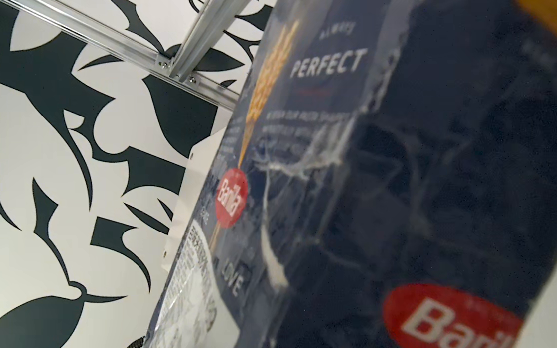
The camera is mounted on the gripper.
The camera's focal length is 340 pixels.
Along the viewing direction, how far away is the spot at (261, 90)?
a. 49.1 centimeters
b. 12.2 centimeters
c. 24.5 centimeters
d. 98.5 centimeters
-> b. 12.2 centimeters
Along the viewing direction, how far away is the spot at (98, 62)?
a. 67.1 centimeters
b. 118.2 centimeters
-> a. 67.1 centimeters
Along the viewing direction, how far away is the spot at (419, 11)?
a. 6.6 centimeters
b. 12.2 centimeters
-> a. 6.6 centimeters
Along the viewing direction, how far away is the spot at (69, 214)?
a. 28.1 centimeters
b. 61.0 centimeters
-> b. 61.0 centimeters
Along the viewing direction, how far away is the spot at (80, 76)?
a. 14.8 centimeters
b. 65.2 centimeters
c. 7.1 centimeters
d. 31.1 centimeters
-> b. 65.2 centimeters
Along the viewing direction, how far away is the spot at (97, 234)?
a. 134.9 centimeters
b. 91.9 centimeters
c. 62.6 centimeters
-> c. 62.6 centimeters
